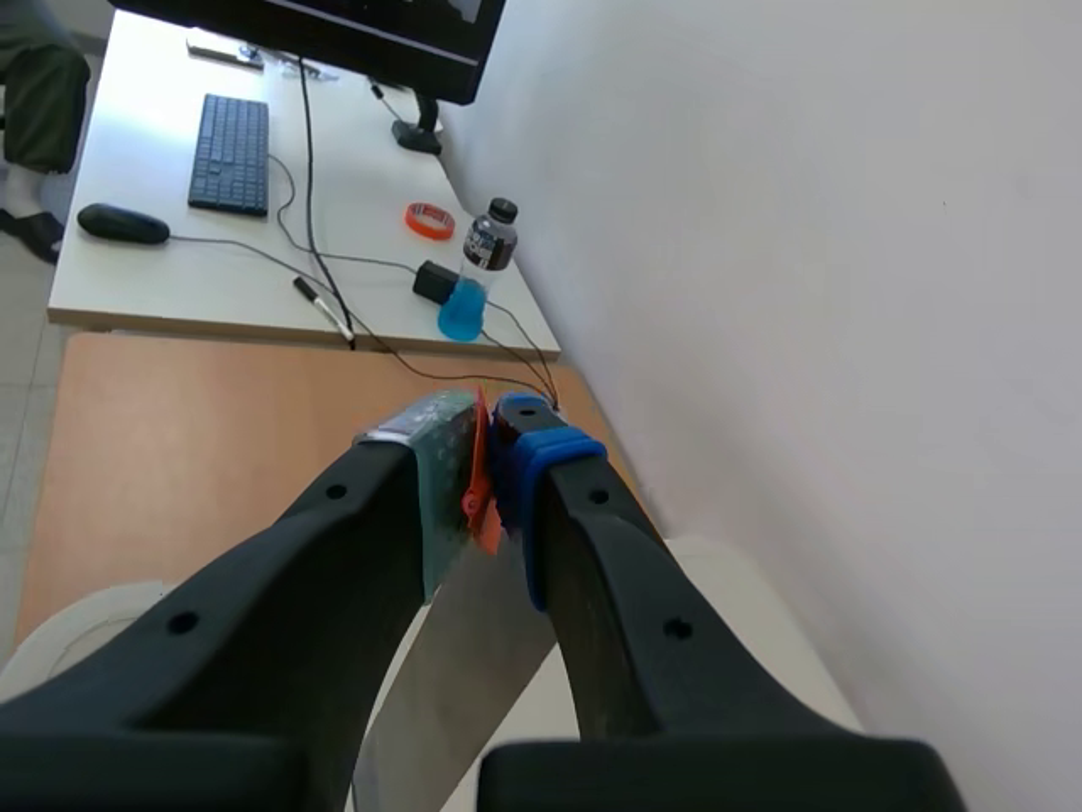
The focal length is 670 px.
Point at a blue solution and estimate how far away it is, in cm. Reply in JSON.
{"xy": [464, 312], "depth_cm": 99.2}
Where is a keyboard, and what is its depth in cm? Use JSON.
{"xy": [234, 127], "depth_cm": 116.7}
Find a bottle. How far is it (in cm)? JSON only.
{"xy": [491, 246], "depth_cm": 90.4}
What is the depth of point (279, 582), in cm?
7.0
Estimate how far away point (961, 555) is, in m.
0.573
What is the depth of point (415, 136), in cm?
141.6
